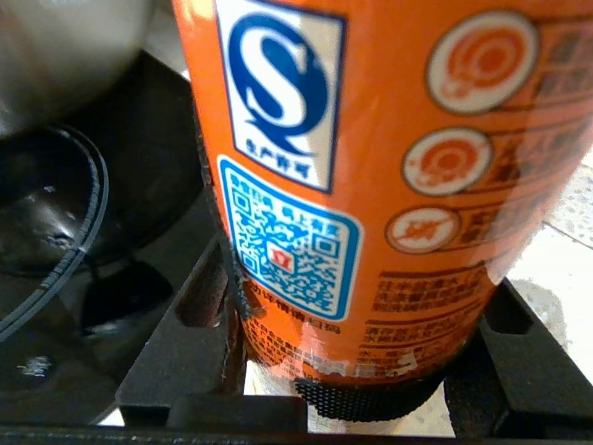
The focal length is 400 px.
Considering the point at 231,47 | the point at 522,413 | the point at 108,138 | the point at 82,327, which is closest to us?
the point at 231,47

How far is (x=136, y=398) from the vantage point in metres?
0.06

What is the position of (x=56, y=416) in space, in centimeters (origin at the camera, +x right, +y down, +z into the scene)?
(-9.6, 7.8, 16.0)

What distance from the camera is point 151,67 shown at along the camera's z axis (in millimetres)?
286

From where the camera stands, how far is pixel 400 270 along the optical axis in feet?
0.17

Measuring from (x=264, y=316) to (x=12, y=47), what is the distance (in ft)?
0.75

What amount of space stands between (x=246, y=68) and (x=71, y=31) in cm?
24.1

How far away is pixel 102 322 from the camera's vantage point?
0.596 ft

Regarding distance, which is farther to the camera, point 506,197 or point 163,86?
point 163,86

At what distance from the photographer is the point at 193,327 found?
0.07m

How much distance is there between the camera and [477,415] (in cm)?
7.2

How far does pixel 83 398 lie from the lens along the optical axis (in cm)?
16.3

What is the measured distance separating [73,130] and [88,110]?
0.02 m

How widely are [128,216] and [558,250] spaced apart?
0.21 m

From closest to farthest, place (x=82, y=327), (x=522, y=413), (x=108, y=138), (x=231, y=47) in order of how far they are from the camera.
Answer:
(x=231, y=47)
(x=522, y=413)
(x=82, y=327)
(x=108, y=138)

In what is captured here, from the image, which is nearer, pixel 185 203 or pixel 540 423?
pixel 540 423

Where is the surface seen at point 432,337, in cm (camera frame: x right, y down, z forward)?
(2.2, 1.8, 6.3)

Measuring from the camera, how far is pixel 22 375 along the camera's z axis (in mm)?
169

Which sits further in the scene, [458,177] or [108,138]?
[108,138]

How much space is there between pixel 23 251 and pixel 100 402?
0.303ft

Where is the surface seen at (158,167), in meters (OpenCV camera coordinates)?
(-0.080, -0.032, 0.233)

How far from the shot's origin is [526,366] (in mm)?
68

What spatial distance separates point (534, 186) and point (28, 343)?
0.668ft
